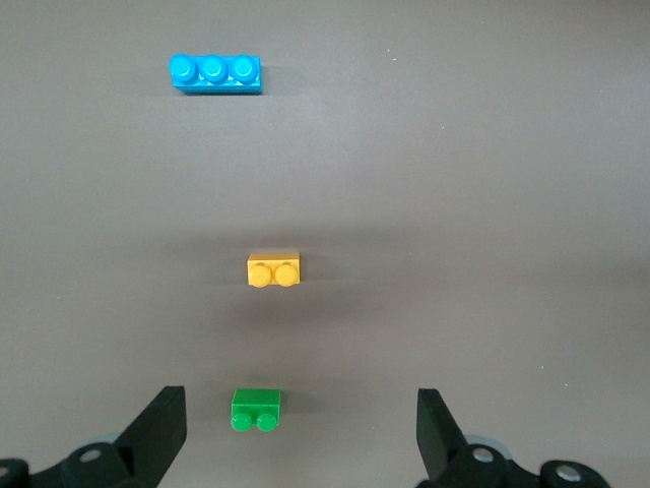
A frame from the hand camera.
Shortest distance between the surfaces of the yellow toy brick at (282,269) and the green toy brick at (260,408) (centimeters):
16.4
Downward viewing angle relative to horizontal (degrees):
77
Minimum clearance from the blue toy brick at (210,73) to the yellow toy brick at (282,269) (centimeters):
18.8
